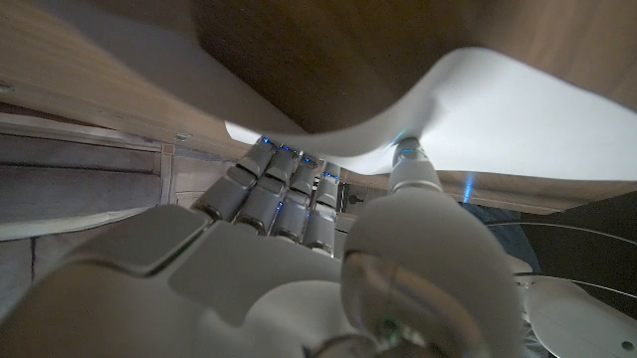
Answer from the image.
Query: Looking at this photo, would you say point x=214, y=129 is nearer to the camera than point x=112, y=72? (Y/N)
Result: N.
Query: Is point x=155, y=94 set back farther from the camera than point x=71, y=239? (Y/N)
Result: N.
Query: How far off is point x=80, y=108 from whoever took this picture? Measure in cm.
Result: 29.3
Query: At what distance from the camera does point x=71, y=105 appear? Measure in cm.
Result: 28.1
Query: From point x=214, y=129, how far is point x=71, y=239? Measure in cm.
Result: 47.2
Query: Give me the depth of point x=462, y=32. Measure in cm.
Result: 5.5
